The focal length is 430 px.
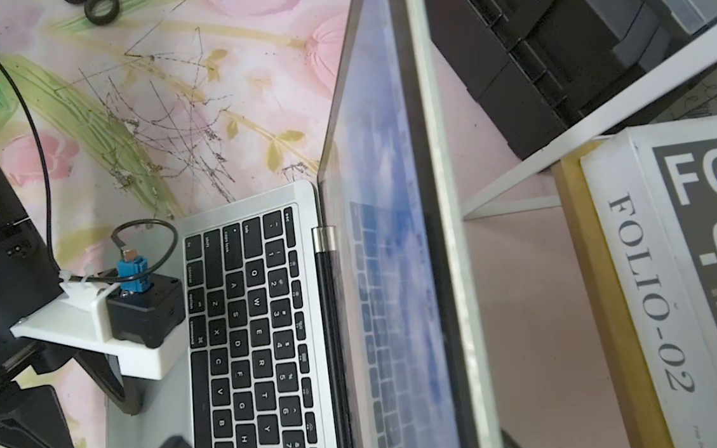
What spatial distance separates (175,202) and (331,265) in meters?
0.196

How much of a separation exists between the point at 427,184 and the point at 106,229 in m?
0.382

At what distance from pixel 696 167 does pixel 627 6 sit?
12.3cm

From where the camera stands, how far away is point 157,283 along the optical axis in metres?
0.234

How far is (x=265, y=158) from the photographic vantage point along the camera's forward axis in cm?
41.7

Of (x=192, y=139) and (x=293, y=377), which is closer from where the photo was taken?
(x=293, y=377)

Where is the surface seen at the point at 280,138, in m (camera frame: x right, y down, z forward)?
(-0.080, -0.081, 0.425)

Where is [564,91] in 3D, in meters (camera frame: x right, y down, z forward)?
(0.163, -0.099, 0.351)

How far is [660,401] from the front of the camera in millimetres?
248

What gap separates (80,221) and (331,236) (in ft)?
0.834

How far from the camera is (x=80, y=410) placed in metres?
0.339

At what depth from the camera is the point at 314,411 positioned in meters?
0.265

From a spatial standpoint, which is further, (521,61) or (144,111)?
(144,111)

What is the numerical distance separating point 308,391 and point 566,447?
0.885 ft

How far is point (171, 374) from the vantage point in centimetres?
31.2

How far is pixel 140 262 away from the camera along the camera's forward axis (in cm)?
22.3

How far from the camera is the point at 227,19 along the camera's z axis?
44.7cm

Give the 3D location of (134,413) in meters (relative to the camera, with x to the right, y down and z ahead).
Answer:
(-0.170, 0.133, 0.314)

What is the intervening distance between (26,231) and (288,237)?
0.528 ft

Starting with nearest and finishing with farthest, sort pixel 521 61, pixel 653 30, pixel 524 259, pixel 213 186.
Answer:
1. pixel 653 30
2. pixel 521 61
3. pixel 213 186
4. pixel 524 259

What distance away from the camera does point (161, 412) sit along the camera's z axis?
0.309 meters

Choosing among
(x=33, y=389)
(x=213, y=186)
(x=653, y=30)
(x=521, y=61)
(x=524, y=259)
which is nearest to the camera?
(x=33, y=389)
